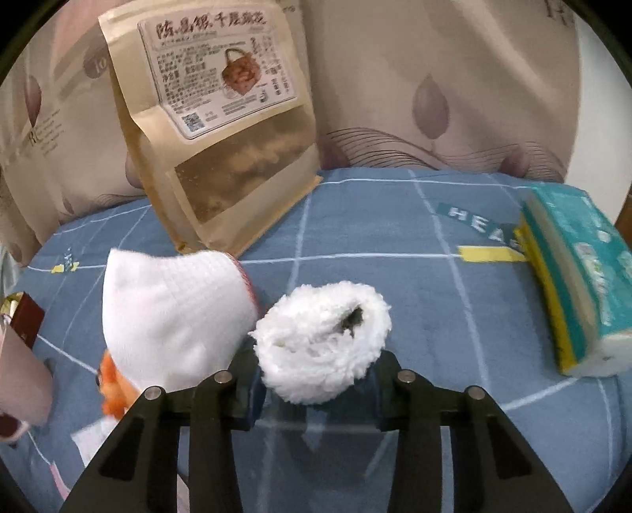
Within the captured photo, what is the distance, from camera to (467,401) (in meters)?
0.061

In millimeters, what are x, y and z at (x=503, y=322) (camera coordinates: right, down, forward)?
(130, 38, 128)

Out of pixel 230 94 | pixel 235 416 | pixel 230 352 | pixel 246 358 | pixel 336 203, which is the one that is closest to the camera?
pixel 235 416

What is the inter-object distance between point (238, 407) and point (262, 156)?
0.186 m

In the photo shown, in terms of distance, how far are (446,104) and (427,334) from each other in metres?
0.275

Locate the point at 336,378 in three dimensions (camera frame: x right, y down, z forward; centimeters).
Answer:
(0.7, 3.7, 7.4)

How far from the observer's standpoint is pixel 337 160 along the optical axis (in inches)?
11.61

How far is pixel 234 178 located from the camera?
0.172m

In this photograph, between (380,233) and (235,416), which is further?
(380,233)

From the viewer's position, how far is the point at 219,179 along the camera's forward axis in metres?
0.161

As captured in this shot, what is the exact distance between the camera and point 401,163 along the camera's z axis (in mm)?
291

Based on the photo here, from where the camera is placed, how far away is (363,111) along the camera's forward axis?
0.245m

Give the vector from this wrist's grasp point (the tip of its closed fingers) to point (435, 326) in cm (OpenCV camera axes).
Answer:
(7.5, 0.0, 0.7)

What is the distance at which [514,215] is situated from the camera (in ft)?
0.650

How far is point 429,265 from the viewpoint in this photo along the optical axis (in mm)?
170

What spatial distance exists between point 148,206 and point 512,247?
0.470 meters

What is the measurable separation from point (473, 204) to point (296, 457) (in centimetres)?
27.3

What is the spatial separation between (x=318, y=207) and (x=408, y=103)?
0.179 m

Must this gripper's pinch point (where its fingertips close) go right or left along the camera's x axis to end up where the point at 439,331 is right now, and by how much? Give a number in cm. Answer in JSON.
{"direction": "right", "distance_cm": 7.6}

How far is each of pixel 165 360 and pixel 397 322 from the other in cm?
12.9

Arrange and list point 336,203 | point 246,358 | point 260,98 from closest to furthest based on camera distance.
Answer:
point 246,358 → point 260,98 → point 336,203

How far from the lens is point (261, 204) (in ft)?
0.669

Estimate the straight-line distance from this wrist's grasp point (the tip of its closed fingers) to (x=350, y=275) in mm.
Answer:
58

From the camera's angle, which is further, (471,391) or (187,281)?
(187,281)

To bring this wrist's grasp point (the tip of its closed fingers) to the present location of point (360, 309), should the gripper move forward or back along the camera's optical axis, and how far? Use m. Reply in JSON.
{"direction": "back", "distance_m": 0.038}

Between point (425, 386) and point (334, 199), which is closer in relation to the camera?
point (425, 386)

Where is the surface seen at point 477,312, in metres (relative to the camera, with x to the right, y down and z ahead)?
(0.111, 0.031, 0.137)
